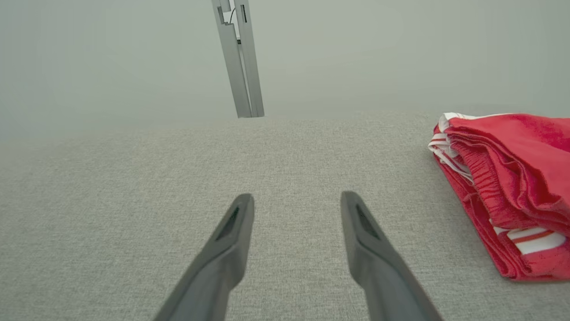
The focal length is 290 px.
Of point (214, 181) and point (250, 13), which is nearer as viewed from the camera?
point (214, 181)

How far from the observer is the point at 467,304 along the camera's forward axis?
18.3cm

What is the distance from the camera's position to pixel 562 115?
0.718 m

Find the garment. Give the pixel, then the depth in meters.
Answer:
(547, 185), 0.170 meters

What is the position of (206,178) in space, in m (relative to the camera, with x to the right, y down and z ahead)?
(-0.087, 0.020, 0.317)

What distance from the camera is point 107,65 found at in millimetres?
735

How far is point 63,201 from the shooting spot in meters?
0.310

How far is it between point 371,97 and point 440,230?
1.819 ft

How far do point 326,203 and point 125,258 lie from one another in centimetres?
18.3

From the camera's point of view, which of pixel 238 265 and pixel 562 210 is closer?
pixel 238 265

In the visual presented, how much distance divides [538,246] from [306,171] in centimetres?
20.1

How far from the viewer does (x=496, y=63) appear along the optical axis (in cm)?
66.9

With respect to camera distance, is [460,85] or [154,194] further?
[460,85]

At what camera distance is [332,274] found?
8.19 inches

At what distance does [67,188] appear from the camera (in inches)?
13.02

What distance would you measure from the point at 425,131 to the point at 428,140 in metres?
0.025

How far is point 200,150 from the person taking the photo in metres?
0.374

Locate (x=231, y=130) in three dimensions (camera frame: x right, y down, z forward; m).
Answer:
(-0.080, -0.044, 0.431)
